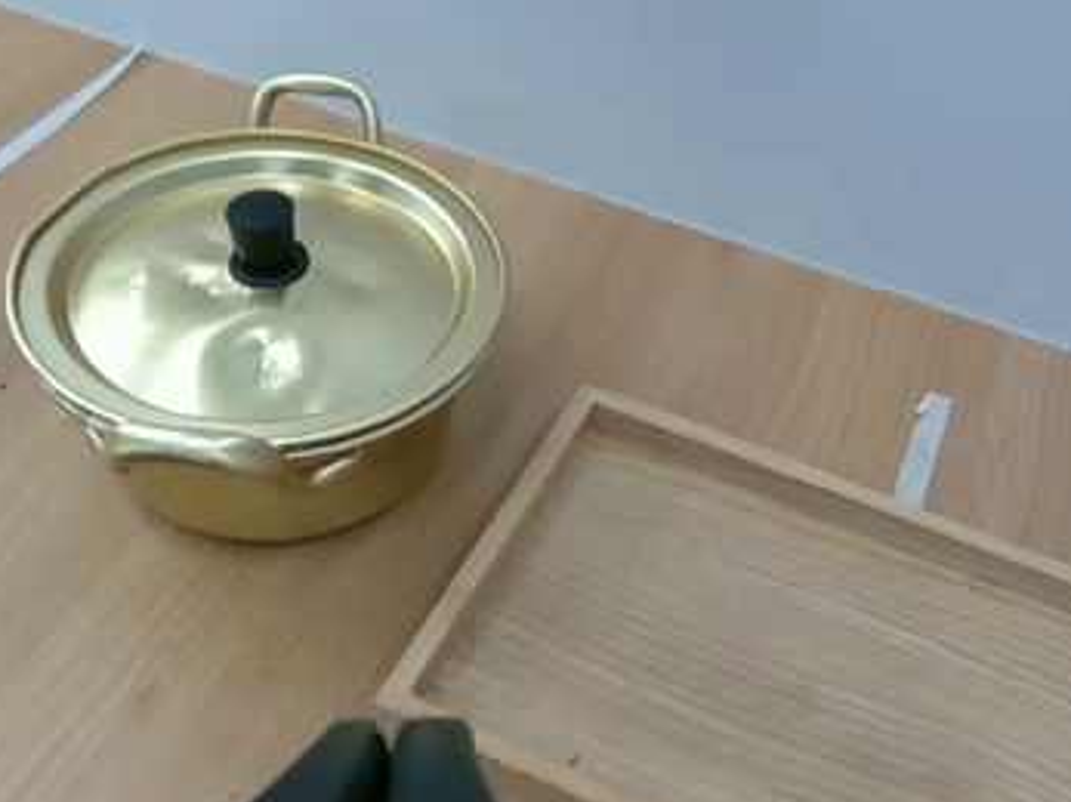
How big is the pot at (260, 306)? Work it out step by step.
Actual size ≈ 16.6 cm
Edge pixels: (143, 155), (414, 483)
Size in pixels = √((414 − 143)² + (483 − 155)²) = 425 px
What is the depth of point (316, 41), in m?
0.601
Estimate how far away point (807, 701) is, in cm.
39.1
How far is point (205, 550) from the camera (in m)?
0.426
